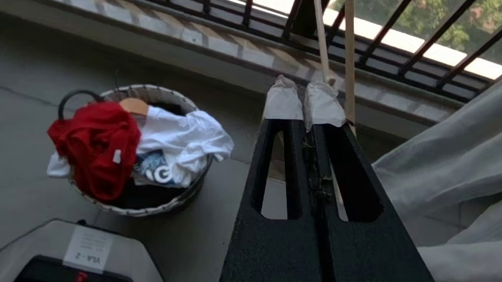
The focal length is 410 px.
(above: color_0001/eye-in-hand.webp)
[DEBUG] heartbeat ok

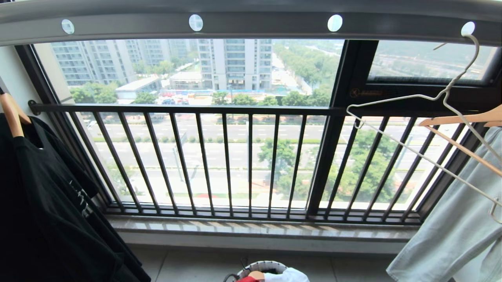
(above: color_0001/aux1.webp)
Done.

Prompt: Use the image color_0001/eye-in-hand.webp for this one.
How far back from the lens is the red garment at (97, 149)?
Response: Approx. 1011 millimeters.

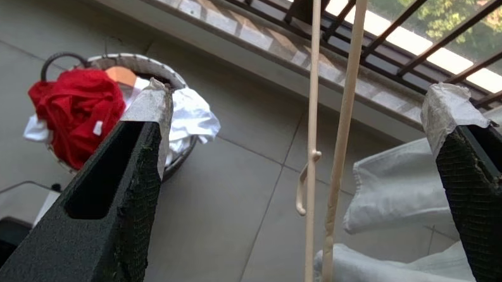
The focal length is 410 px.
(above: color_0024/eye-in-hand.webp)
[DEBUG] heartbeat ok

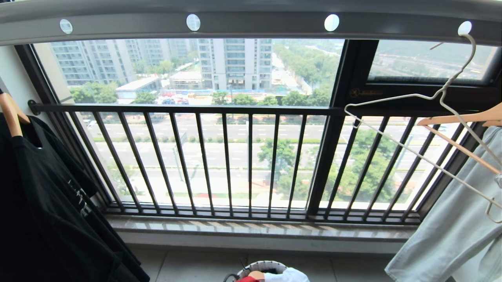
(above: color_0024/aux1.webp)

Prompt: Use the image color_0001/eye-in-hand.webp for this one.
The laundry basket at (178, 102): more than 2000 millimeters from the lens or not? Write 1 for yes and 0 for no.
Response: 0

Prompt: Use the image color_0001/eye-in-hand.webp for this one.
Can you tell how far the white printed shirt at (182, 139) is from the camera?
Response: Approx. 1080 millimeters.

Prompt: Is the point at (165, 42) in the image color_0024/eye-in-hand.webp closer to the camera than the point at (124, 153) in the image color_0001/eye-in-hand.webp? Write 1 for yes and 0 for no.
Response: 0

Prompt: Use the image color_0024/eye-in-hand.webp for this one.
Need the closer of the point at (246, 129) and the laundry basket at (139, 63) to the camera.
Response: The laundry basket at (139, 63).

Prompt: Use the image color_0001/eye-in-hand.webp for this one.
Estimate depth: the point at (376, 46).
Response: Approx. 1190 millimeters.

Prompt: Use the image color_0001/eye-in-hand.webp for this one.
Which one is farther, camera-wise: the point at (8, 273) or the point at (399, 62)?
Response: The point at (399, 62).

